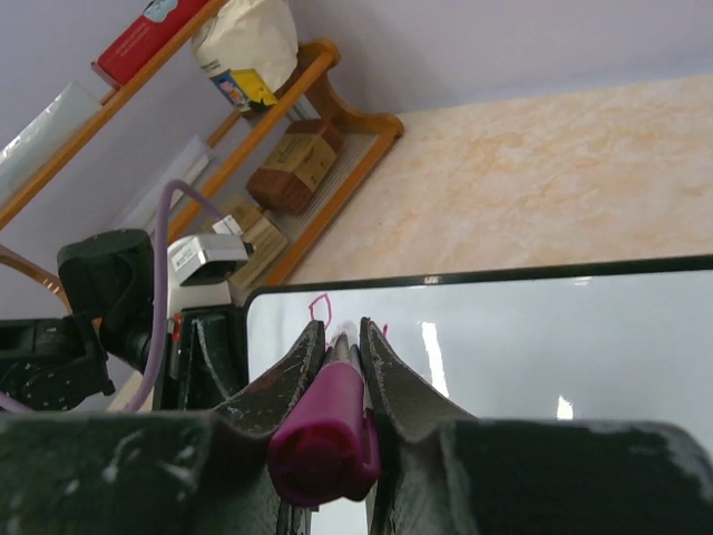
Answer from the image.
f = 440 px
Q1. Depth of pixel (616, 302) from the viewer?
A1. 167 millimeters.

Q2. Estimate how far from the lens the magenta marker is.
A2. 63 millimeters.

